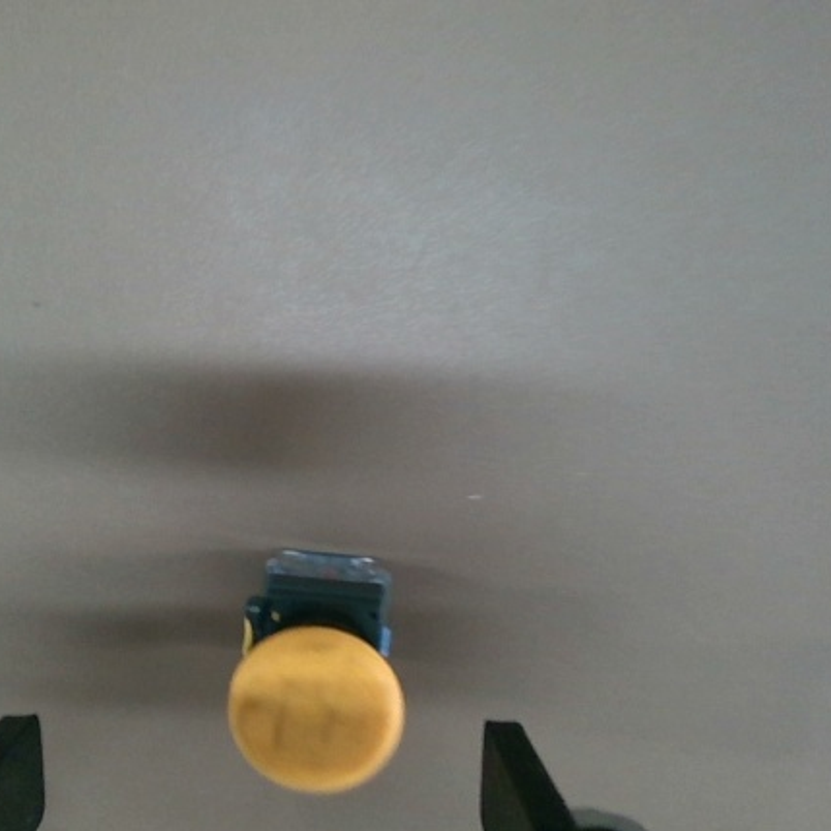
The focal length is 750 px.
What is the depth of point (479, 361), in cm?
22.7
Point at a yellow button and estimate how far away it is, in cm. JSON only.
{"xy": [316, 698], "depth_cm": 16.2}
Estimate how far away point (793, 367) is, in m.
0.23
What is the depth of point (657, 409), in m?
0.23
